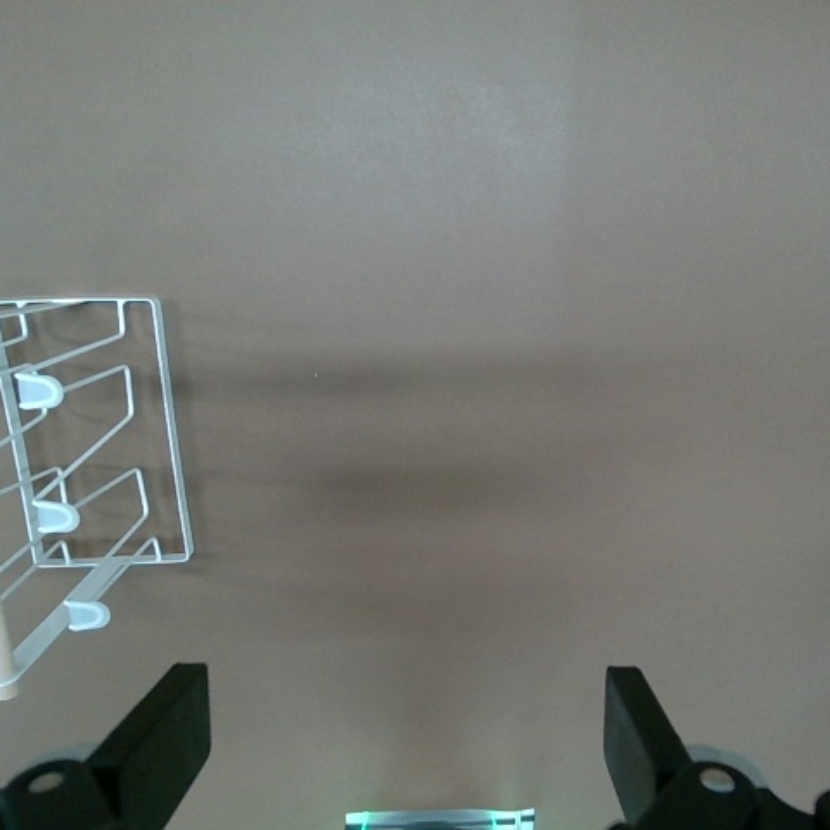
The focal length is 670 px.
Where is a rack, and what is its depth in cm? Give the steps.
Location: (76, 367)
Opposite edges: (35, 300), (48, 648)
Apparent span = √((48 - 35)² + (648 - 300)²) = 348 px
True span ≈ 26.2 cm
Depth = focal length · true span / apparent span = 670 · 26.2 / 348 = 50.4 cm
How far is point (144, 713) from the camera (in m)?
0.126
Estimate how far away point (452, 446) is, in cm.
56.7
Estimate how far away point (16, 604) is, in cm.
59.4
